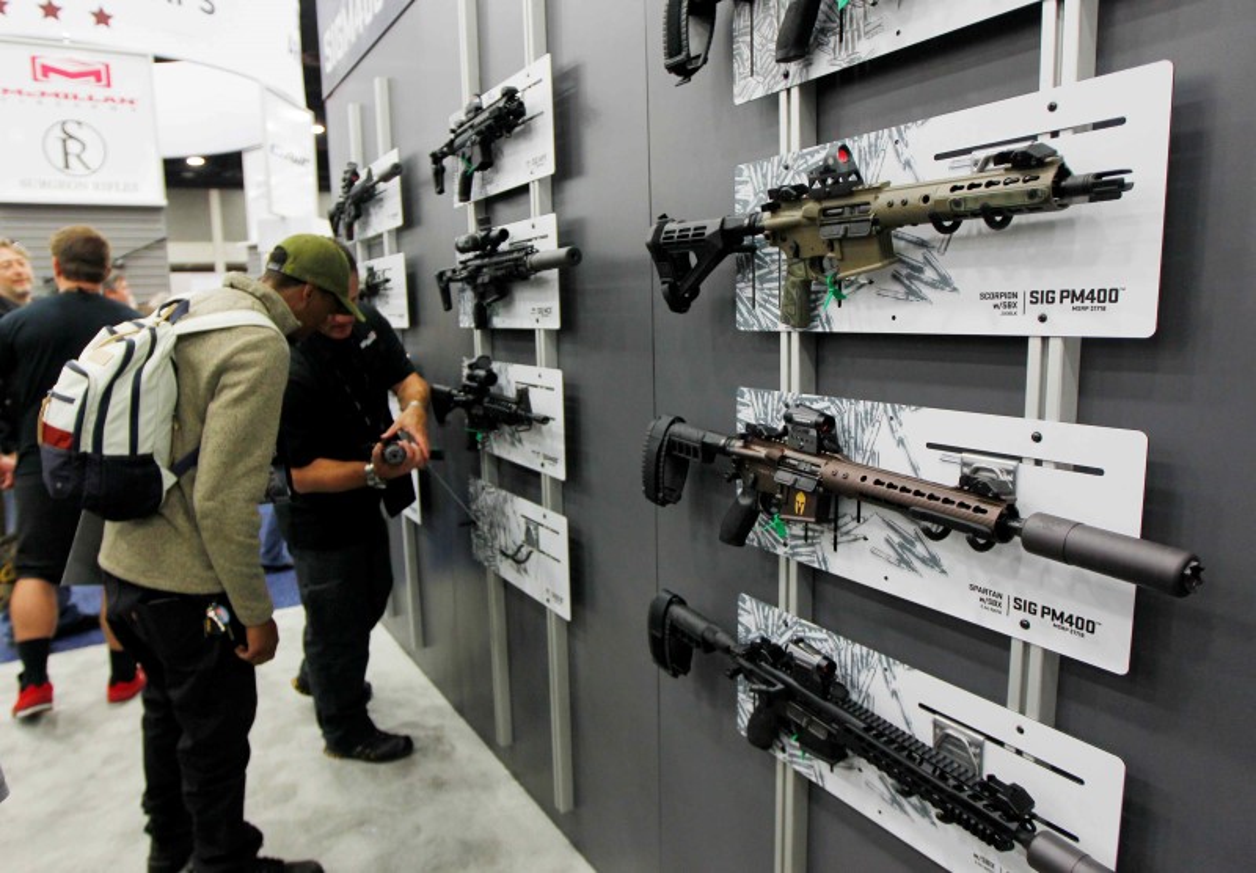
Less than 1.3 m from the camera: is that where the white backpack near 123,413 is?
no
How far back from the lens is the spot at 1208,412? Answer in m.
roughly 0.949 m
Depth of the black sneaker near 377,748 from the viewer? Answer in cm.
roughly 266.6 cm
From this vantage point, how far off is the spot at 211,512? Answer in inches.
roughly 65.7 in
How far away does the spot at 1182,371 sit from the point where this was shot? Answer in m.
roughly 0.961 m
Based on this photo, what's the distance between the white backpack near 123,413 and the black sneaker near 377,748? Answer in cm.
roughly 146.9 cm
